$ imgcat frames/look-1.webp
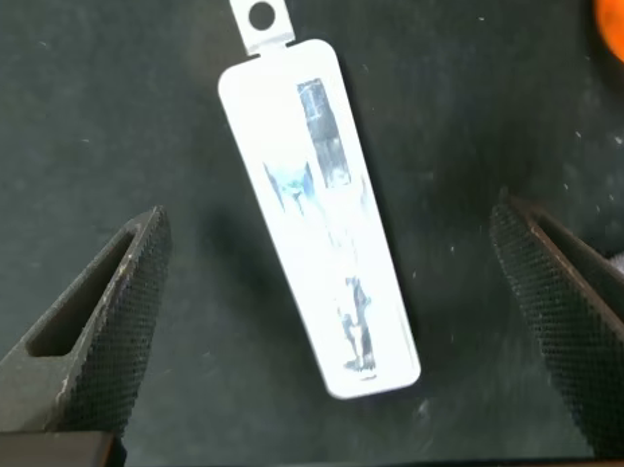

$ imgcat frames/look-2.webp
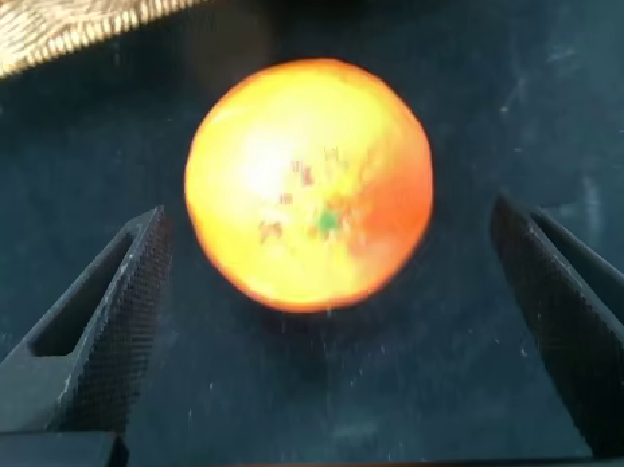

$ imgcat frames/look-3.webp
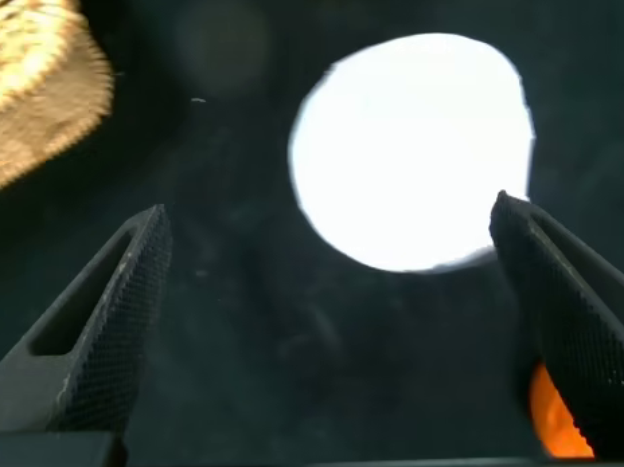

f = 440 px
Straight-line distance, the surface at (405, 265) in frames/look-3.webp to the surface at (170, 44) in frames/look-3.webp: 14.3 cm.
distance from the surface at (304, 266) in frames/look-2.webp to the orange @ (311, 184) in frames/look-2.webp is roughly 2.1 cm
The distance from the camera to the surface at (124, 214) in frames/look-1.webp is 14.7 cm.
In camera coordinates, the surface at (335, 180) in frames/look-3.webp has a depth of 19.5 cm.
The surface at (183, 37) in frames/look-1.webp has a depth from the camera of 12.7 cm.
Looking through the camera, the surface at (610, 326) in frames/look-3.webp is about 7.4 cm away.
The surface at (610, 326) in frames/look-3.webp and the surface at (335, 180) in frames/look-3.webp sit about 13.3 cm from each other.
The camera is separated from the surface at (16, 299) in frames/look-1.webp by 15.8 cm.
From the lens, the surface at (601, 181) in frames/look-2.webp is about 18.4 cm away.
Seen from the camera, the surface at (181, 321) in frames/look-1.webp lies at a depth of 16.2 cm.
